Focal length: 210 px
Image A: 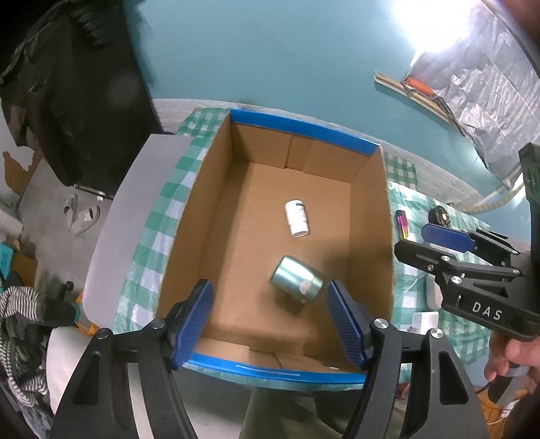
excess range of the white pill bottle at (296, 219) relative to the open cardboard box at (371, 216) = 42 mm
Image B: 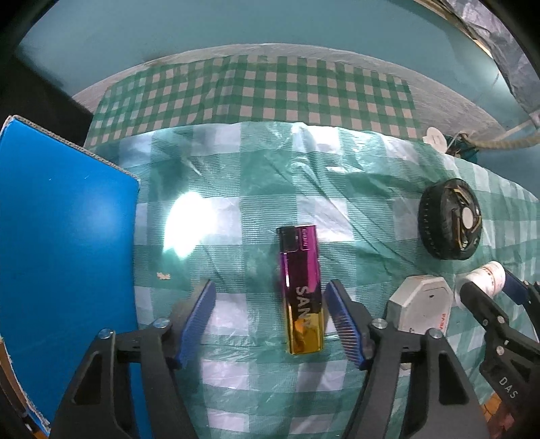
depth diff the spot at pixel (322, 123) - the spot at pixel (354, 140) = 354 mm
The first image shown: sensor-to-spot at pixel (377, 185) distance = 248 mm
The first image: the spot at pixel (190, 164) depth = 341 mm
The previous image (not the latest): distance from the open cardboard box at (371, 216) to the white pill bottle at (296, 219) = 106 mm
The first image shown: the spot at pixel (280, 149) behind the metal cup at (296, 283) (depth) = 62 mm
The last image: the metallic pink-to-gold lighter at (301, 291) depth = 110 mm
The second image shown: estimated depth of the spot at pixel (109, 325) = 88 mm
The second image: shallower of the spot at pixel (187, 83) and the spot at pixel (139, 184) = the spot at pixel (139, 184)
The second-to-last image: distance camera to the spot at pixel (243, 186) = 331 mm
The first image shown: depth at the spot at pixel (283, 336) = 255 mm
